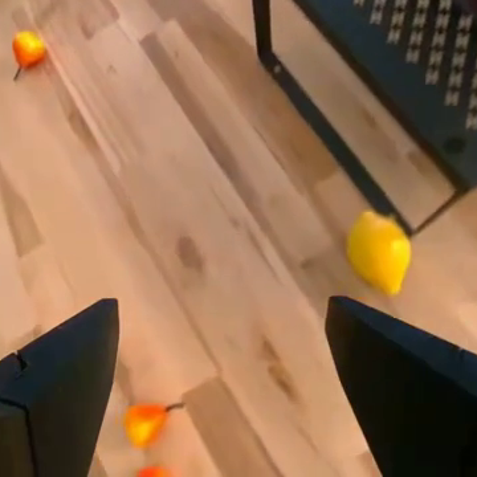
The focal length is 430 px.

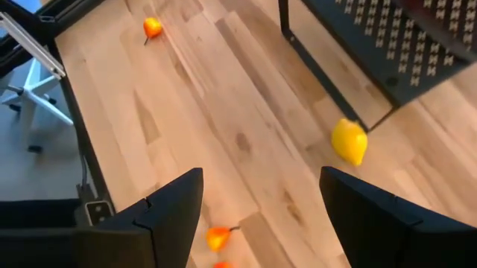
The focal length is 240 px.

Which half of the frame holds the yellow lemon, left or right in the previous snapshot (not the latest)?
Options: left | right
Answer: right
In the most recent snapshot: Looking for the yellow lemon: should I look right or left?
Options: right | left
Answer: right
